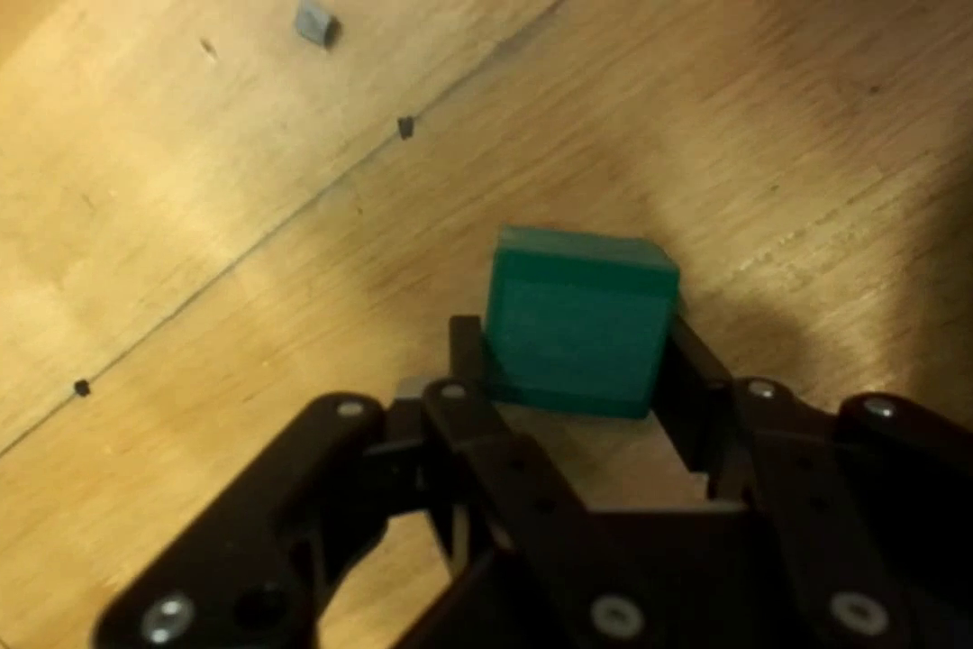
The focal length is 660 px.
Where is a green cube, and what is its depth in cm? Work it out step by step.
Location: (579, 324)
Endpoints: (486, 312), (668, 333)
Apparent size = √((668 - 486)² + (333 - 312)²) = 183 px
Physical size ≈ 4.1 cm
Distance = focal length × physical size / apparent size = 660 × 4.1 / 183 = 14.8 cm
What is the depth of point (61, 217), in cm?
22.7
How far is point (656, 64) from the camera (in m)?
0.188
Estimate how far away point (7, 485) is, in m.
0.258
